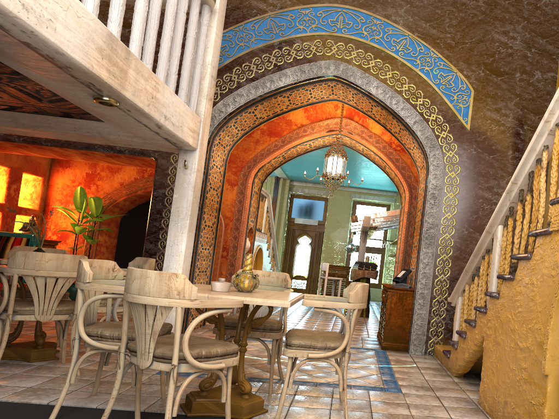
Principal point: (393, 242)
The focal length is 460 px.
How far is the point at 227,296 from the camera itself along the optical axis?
3.56m

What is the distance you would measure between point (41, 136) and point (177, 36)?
87.6 inches

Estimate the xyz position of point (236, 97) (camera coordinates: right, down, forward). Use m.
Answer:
(-2.52, -2.32, 7.44)

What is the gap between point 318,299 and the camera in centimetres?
450

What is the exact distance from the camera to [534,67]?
7980 mm

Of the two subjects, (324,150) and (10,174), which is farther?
(324,150)

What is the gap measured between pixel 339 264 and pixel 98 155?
11.4 metres

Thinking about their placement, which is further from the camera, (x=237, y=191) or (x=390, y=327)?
(x=237, y=191)

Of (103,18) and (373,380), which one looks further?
(103,18)

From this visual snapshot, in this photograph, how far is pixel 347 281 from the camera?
58.7ft

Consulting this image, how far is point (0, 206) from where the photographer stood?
900 cm

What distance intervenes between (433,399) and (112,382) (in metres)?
3.16

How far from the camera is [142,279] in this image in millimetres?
2953

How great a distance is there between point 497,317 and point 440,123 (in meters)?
4.21

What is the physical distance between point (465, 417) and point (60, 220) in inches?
400

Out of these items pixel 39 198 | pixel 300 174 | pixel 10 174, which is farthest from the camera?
pixel 300 174

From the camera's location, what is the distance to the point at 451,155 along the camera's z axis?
25.5ft

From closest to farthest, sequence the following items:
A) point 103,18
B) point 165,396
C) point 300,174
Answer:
point 165,396 < point 103,18 < point 300,174

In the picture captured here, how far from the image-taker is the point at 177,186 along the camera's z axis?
532cm

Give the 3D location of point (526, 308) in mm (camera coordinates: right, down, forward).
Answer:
(1139, 551, 3894)

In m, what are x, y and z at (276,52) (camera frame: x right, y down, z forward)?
(-1.94, -3.13, 7.63)

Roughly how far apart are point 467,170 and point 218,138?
420 cm

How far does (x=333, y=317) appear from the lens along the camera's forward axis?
11.5m
